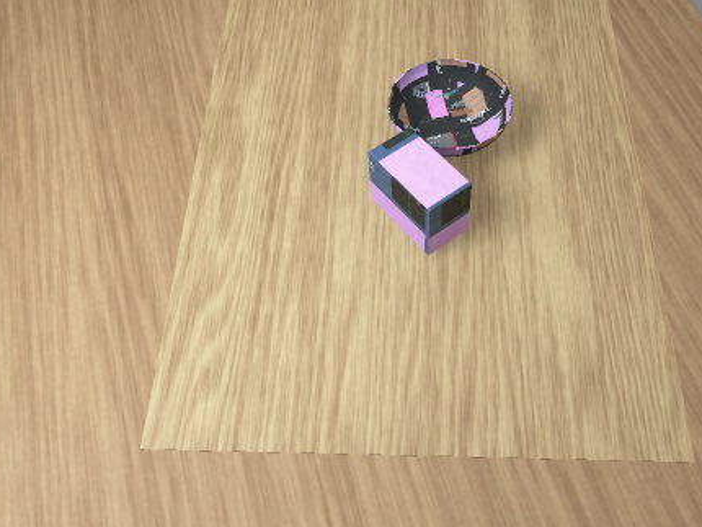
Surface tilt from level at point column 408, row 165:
0°
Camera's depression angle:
56°
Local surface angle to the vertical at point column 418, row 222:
0°
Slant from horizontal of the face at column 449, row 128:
0°
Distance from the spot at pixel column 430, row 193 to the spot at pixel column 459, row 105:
15 cm
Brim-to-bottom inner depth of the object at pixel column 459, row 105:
3 cm
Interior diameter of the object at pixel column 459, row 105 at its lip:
10 cm
